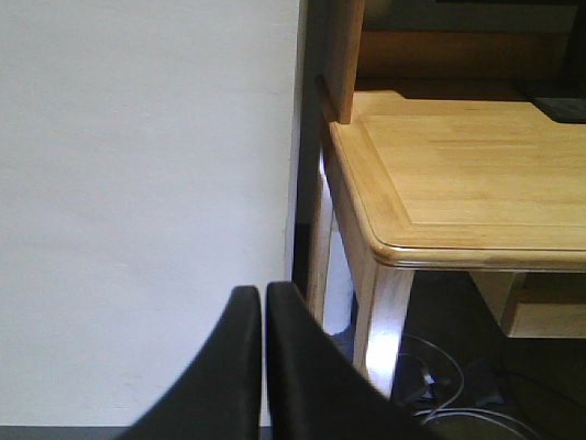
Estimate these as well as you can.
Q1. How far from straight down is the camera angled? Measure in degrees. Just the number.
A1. 57

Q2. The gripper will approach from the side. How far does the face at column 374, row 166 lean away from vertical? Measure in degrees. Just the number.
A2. 90

